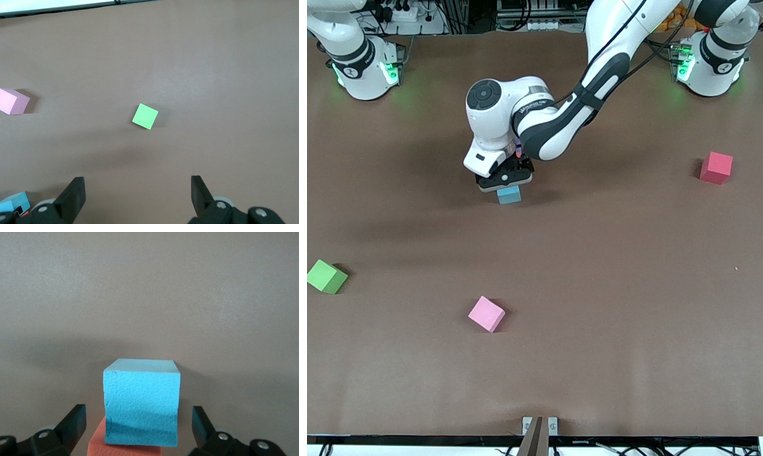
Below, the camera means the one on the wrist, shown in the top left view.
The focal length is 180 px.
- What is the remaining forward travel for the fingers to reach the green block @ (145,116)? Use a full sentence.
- Depth-wise, along the approach, the green block @ (145,116) lies in front of the fingers by 0.379 metres.
